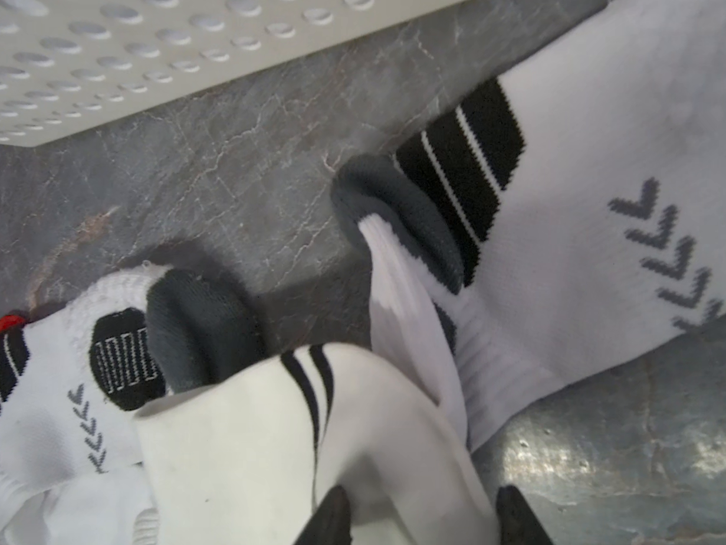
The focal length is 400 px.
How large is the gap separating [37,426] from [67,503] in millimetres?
46

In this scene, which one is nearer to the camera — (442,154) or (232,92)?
(442,154)

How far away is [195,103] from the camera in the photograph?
192 mm

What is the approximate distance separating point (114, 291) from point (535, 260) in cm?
18.4

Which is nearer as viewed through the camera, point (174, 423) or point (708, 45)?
point (708, 45)

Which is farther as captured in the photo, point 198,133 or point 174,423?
point 198,133

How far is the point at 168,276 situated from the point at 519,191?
145 millimetres

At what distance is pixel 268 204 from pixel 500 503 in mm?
137

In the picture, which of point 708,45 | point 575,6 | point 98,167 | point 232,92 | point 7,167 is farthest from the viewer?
point 7,167

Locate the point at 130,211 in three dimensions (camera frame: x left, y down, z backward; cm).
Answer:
(11.5, -2.8, -21.9)

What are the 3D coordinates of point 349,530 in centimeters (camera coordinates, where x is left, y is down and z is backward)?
(0.3, 5.6, -9.2)

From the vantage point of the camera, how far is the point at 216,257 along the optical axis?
0.632 feet

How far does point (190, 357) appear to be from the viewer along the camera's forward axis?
172mm

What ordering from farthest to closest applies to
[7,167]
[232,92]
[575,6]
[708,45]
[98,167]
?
1. [7,167]
2. [98,167]
3. [232,92]
4. [575,6]
5. [708,45]

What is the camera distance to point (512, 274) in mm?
127

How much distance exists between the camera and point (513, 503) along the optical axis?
8.3 centimetres

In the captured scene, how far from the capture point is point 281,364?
0.118 meters

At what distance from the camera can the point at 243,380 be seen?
12.4 cm

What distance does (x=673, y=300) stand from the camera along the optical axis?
105mm

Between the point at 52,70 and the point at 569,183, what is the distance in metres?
0.177

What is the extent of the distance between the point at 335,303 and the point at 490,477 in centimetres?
8.4

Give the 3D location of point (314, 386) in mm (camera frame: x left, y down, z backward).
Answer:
(12, 29, -110)

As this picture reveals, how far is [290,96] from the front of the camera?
16.7cm
